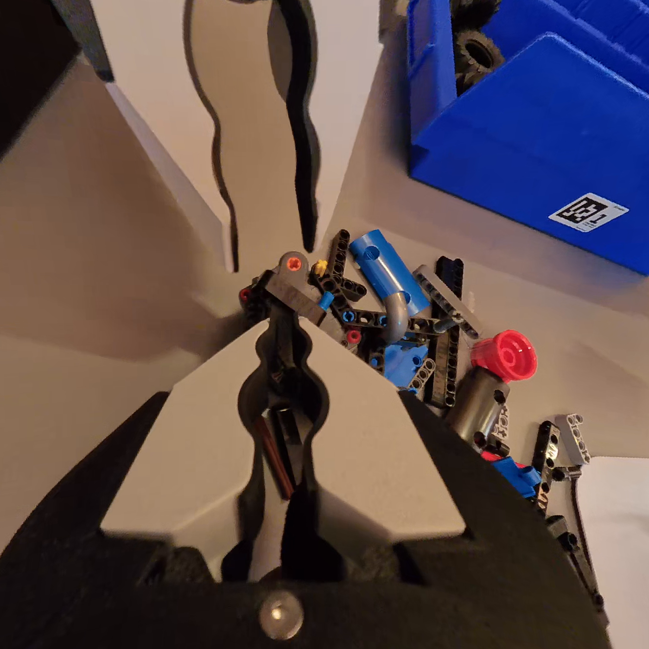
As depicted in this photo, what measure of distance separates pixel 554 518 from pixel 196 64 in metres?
0.34

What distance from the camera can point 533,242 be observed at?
321 millimetres

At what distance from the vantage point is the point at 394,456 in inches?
3.03

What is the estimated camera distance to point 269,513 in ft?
0.51

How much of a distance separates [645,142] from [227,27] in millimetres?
262

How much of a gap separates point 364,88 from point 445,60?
174mm

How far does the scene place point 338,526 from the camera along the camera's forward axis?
0.224 feet

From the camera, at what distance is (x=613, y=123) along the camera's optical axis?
0.23m

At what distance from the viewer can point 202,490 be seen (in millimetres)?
65

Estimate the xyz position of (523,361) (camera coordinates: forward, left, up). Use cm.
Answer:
(24.0, -11.8, -2.5)

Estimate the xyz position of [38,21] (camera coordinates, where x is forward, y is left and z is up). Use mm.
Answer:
(179, 139, 144)

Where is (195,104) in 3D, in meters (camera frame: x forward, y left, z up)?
(0.101, 0.035, 0.057)

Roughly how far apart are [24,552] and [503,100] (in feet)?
0.88

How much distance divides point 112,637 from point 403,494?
50 millimetres

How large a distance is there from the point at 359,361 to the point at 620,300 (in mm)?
335

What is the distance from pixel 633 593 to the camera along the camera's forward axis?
0.741 feet

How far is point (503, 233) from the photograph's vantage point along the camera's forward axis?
307 millimetres

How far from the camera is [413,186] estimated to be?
28.2 centimetres
